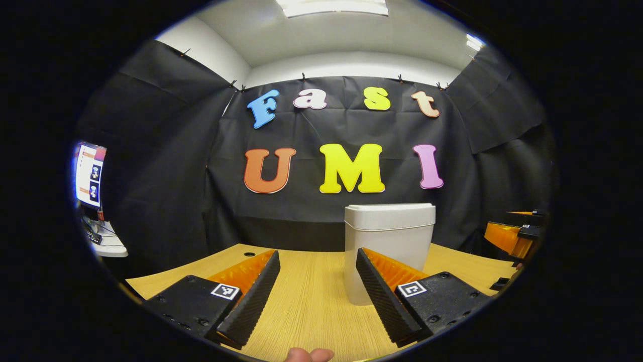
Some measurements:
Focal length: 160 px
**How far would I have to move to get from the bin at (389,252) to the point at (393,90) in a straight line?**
117 centimetres

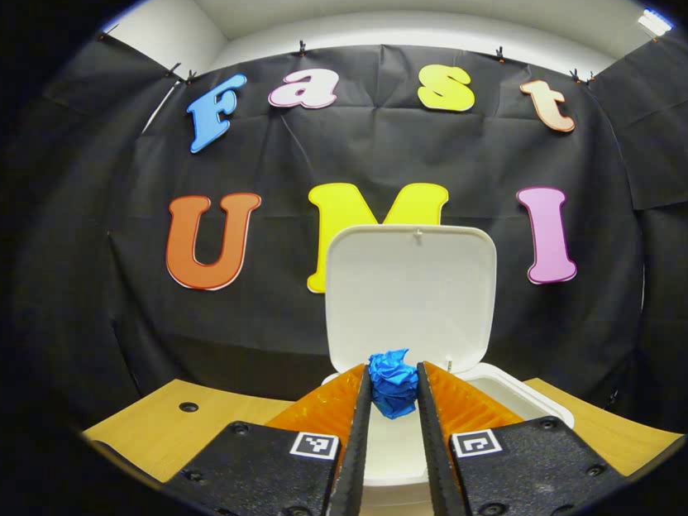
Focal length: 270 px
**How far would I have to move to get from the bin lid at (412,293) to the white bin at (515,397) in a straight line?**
16 centimetres

